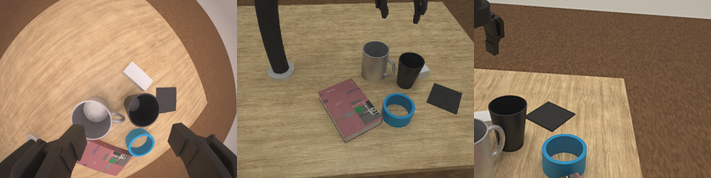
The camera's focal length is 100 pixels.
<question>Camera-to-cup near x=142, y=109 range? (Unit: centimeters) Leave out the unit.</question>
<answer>27.9</answer>
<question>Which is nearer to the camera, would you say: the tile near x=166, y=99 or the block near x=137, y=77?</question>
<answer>block</answer>
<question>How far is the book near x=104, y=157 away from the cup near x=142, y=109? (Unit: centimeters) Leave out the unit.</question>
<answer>20.6</answer>
